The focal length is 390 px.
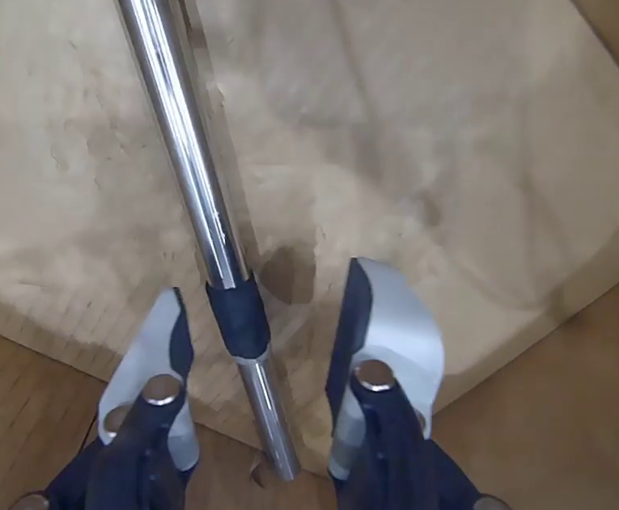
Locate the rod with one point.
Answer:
(177, 90)

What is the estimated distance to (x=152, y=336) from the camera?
0.105 meters

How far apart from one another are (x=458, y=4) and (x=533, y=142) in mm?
69

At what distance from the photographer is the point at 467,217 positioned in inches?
7.76

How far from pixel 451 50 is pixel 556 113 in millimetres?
56

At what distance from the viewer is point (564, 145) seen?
18.3 cm

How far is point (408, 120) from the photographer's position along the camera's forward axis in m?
0.171

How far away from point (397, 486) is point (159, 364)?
63 mm

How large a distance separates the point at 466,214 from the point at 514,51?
72 millimetres

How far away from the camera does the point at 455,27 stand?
155 millimetres

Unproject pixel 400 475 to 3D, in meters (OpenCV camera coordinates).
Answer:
(0.016, 0.042, 0.072)

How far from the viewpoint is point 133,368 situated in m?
0.097

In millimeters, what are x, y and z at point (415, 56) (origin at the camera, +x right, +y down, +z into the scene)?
(40, -76, 159)

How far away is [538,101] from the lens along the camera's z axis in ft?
0.566

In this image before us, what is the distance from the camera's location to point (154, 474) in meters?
0.073
